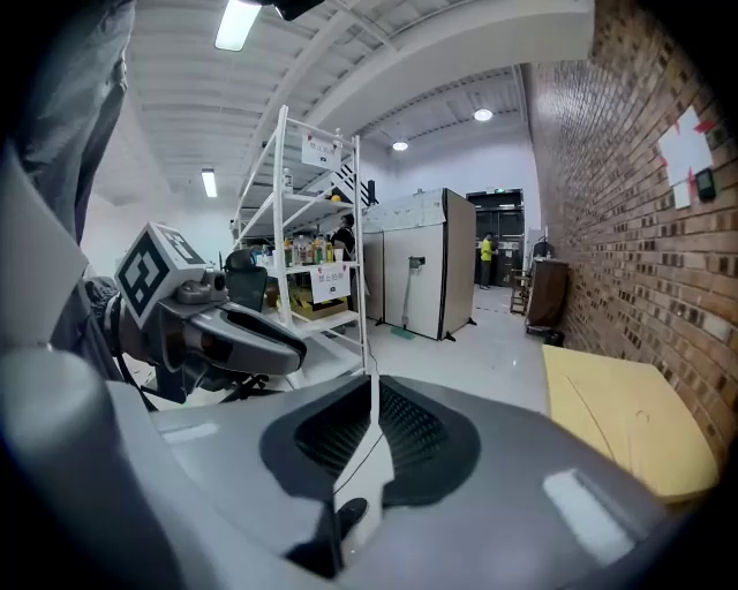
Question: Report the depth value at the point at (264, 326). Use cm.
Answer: 18 centimetres.

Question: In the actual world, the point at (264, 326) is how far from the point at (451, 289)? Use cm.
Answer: 212 centimetres.

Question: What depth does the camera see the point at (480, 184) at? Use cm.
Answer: 452 centimetres.

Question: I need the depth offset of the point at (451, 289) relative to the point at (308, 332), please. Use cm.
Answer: 91 centimetres.

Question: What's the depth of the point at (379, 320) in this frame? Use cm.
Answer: 273 centimetres.

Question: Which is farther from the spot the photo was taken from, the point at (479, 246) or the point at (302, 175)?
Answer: The point at (479, 246).

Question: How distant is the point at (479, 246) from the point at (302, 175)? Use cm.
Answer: 540 centimetres.

